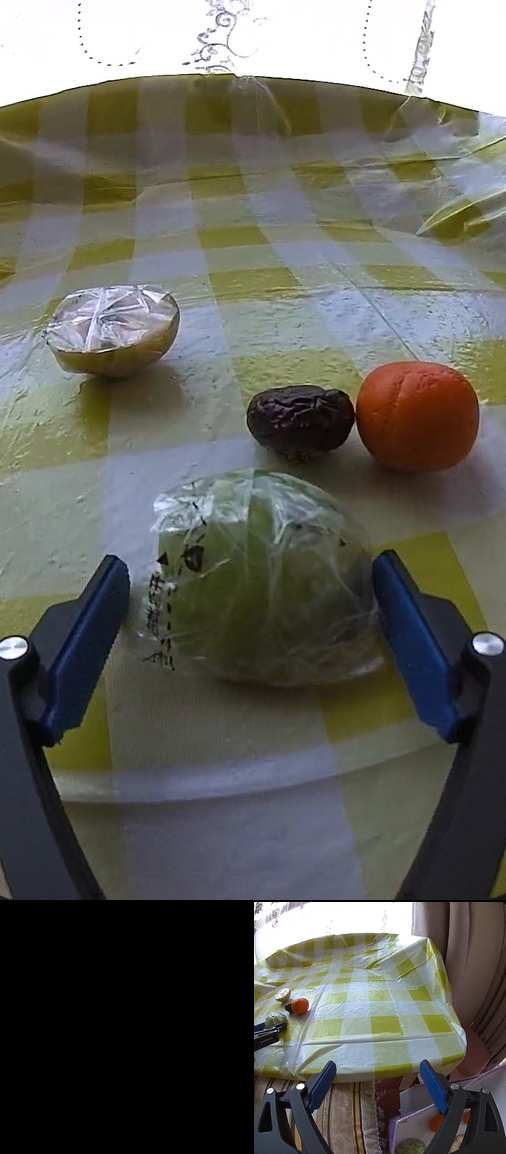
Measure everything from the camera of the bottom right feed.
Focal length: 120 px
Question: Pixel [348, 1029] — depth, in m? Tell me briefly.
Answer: Roughly 0.217m from the viewpoint.

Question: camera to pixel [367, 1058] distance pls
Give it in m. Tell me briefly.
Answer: About 0.178m from the camera.

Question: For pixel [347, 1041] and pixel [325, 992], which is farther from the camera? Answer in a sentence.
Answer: It would be pixel [325, 992].

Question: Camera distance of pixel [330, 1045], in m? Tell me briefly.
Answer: Estimated at 0.190m.

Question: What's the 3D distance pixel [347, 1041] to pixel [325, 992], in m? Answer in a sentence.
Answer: I'd say 0.200m.

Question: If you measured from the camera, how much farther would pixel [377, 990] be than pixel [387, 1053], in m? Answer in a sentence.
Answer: Pixel [377, 990] is 0.136m farther back.

